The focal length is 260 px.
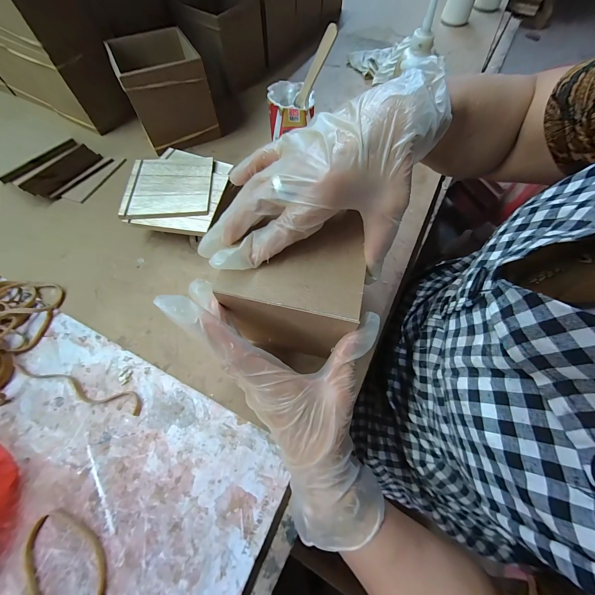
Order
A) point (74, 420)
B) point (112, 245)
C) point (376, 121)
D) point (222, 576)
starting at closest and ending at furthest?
point (376, 121) → point (222, 576) → point (74, 420) → point (112, 245)

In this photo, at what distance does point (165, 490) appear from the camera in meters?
0.226

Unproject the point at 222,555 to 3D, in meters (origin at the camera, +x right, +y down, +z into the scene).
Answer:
(-0.061, 0.209, 0.209)

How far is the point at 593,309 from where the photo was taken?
0.149 meters

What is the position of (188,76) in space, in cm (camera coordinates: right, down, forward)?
(-15.0, -30.3, 35.5)

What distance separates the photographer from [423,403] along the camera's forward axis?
0.291 meters

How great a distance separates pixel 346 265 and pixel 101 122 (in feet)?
1.653

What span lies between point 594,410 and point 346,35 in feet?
2.689

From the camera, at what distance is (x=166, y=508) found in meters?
0.220

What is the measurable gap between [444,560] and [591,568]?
12.0cm

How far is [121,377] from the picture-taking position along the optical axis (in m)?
0.269

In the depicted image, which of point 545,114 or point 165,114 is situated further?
point 165,114

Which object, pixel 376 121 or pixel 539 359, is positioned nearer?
pixel 539 359

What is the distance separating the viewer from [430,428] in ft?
0.928

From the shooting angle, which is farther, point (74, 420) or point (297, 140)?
point (74, 420)

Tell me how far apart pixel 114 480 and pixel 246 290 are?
0.692ft

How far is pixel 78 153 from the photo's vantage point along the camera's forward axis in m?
0.379

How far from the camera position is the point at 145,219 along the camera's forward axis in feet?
1.043

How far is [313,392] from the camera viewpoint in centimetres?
18.6

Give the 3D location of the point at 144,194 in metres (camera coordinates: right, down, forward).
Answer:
(-0.197, -0.133, 0.332)

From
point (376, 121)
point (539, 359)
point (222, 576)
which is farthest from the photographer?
point (222, 576)

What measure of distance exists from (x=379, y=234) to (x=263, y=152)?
0.108m

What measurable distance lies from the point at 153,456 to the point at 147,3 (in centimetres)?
63.0
